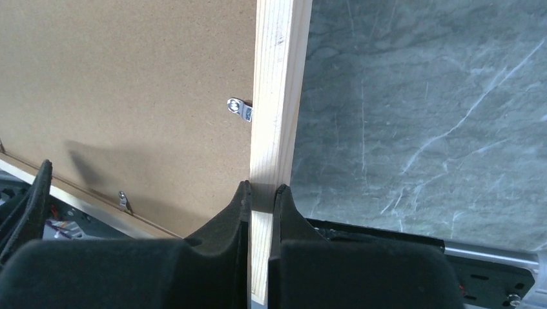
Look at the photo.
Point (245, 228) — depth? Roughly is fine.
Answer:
Looks like 9 cm.
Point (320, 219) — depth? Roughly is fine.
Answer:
Looks like 32 cm.
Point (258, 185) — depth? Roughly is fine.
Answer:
Looks like 13 cm.
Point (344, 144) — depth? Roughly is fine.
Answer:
Looks like 25 cm.
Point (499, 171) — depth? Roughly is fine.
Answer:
Looks like 22 cm.
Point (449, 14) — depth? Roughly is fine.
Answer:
Looks like 17 cm.
